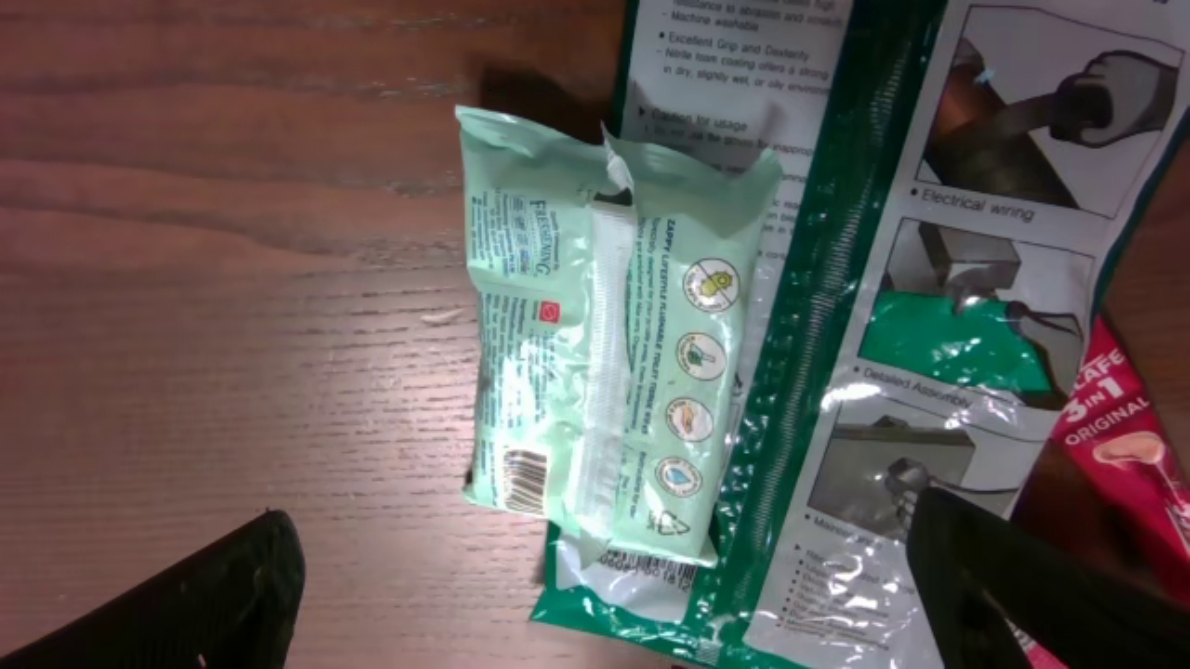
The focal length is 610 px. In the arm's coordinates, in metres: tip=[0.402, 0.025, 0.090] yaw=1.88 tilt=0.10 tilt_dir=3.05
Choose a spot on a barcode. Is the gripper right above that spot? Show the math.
Barcode: pixel (523, 461)
Going straight down, the gripper lands at: (581, 377)
Error right in the picture ≈ -0.017 m
Error up in the picture ≈ -0.031 m
Picture right, in the arm's axes = (cos(yaw), sin(yaw)) = (cos(1.88), sin(1.88)) = (-0.304, 0.953)
Picture up, in the arm's axes = (-sin(yaw), cos(yaw)) = (-0.953, -0.304)
Move = error right × picture right + error up × picture up = -0.017 × (-0.304, 0.953) + (-0.031) × (-0.953, -0.304) = (0.035, -0.007) m
Target = tip + move = (0.402, 0.025) + (0.035, -0.007) = (0.437, 0.018) m
Length of the move = √(0.035² + (-0.007)²) = 0.036 m
Lined up (within 0.02 m)? 0.036 ≥ 0.02, so no
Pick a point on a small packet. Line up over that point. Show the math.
Small packet: pixel (614, 231)
Going straight down, the gripper lands at: (581, 377)
Error right in the picture ≈ 0.007 m
Error up in the picture ≈ 0.040 m
Picture right, in the arm's axes = (cos(yaw), sin(yaw)) = (cos(1.88), sin(1.88)) = (-0.304, 0.953)
Picture up, in the arm's axes = (-sin(yaw), cos(yaw)) = (-0.953, -0.304)
Move = error right × picture right + error up × picture up = 0.007 × (-0.304, 0.953) + 0.040 × (-0.953, -0.304) = (-0.040, -0.005) m
Target = tip + move = (0.402, 0.025) + (-0.040, -0.005) = (0.362, 0.020) m
Length of the move = √((-0.040)² + (-0.005)²) = 0.040 m
Lined up before moving (within 0.02 m)? 0.040 ≥ 0.02, so no
